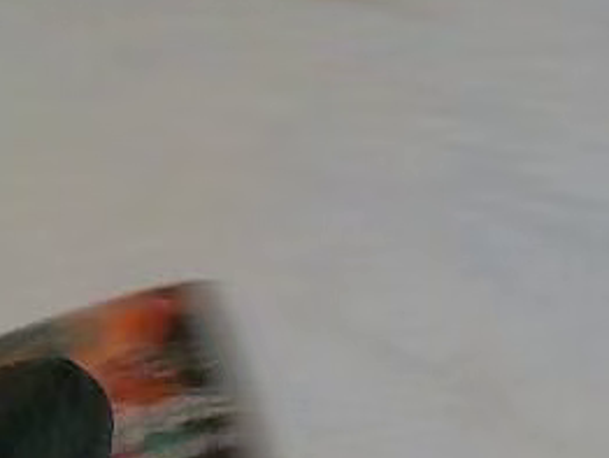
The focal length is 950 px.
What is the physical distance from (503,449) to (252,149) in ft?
0.813

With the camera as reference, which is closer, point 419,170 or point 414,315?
point 414,315

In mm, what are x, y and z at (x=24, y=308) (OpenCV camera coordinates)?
(-131, 38, 444)

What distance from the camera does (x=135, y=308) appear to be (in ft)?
1.400

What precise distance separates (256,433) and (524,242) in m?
0.153

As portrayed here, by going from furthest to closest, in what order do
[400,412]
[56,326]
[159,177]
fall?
[159,177] → [56,326] → [400,412]

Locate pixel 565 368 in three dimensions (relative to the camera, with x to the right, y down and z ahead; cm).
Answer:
(10.1, 5.5, 36.4)

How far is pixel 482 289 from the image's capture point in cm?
40.7

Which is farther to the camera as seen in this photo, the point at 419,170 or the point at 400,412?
the point at 419,170

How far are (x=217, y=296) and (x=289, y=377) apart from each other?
0.214ft

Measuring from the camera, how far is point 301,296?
42.2 centimetres

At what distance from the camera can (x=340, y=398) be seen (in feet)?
1.208

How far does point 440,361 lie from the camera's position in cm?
37.7

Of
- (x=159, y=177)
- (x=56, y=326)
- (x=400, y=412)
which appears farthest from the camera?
(x=159, y=177)

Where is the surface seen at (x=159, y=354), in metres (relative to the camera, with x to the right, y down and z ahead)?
(-0.061, 0.054, 0.399)

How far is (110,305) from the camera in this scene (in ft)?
1.413

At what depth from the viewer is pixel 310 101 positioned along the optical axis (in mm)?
559

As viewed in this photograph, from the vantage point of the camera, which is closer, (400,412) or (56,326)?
(400,412)

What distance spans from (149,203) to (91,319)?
9.4 centimetres

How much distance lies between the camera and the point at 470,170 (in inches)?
18.83

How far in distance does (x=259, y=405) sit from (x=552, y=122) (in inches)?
9.17

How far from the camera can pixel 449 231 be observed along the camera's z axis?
443 mm

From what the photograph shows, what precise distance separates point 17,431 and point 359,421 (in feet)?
0.939
